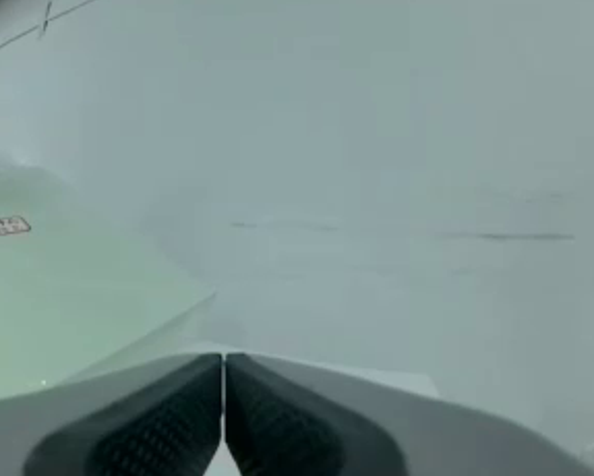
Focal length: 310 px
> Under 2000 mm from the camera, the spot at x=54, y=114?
Yes.
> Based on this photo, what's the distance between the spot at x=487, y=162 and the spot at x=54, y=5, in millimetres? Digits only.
1983
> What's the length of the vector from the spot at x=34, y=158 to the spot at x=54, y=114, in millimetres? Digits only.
226
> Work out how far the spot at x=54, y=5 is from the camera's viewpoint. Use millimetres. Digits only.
1017
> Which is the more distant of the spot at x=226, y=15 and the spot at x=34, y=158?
spot at x=34, y=158
